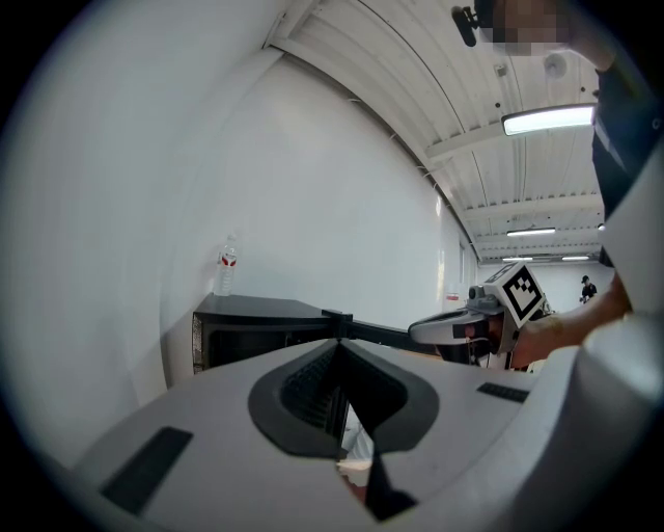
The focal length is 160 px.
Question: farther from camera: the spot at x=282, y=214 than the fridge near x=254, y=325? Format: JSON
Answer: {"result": true}

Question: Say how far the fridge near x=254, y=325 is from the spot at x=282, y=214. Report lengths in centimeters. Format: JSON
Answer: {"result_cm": 55.7}

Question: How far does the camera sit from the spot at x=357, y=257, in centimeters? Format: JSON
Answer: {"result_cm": 100.9}

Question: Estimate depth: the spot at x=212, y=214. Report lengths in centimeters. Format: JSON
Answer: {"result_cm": 52.4}

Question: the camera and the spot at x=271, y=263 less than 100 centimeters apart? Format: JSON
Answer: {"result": true}

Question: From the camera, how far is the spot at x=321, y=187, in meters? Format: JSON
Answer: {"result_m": 0.844}

